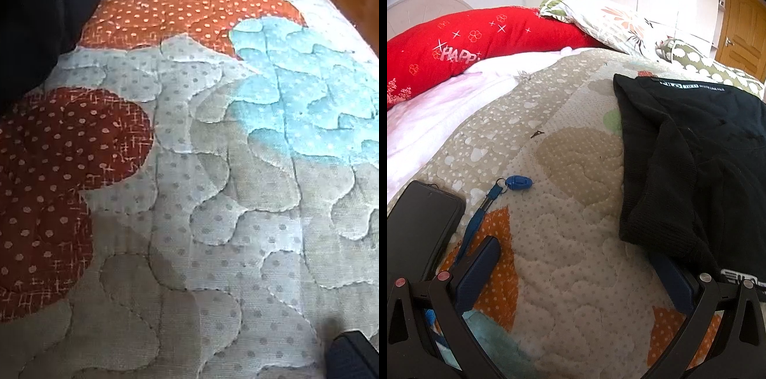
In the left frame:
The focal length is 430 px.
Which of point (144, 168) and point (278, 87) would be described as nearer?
point (144, 168)

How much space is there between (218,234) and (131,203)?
0.090 feet

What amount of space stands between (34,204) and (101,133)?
35 mm

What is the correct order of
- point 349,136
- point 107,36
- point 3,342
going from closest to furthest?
point 3,342
point 349,136
point 107,36

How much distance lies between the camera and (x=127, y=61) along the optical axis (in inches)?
6.64

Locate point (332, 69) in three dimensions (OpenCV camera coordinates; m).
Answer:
(0.065, -0.054, 0.184)

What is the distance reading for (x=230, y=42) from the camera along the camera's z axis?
181 mm

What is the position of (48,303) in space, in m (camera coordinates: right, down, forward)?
(-0.036, 0.030, 0.106)

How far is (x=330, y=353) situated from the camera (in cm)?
10.1

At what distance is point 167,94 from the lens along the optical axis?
158mm

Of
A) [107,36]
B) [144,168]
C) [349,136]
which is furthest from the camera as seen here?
[107,36]

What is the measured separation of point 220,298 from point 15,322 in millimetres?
54

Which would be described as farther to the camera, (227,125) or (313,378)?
(227,125)

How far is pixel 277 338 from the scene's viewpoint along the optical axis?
10.6 cm

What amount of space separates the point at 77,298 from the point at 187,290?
0.029m

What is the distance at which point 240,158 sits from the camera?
0.142 metres

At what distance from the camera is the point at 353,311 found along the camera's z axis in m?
0.113

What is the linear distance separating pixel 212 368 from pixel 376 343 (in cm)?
4.7

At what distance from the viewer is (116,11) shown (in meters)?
0.195

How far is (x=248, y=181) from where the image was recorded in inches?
5.39

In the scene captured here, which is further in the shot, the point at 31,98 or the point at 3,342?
the point at 31,98

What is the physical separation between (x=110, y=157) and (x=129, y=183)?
12mm

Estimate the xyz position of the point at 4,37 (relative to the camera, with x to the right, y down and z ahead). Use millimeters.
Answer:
(-61, -53, 132)
